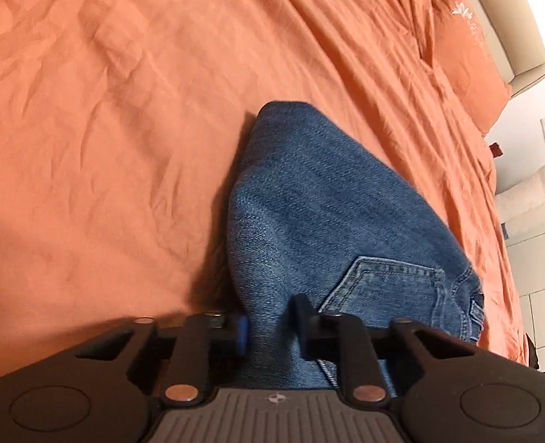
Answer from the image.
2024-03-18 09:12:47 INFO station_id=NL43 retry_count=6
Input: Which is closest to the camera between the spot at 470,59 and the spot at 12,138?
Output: the spot at 12,138
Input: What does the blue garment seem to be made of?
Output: It seems to be made of denim.
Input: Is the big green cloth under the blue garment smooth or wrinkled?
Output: The cloth under the garment is orange, not green, and it is wrinkled.
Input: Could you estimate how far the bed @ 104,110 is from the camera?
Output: 12.4 cm
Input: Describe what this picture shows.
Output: A folded blue denim garment with a stitched pocket lies on a rumpled orange cloth, with black gripper fingers along the bottom edge and some white and patterned fabric at the top right.
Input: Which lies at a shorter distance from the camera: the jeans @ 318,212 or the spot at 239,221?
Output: the spot at 239,221
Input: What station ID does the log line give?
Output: The station ID is NL43.
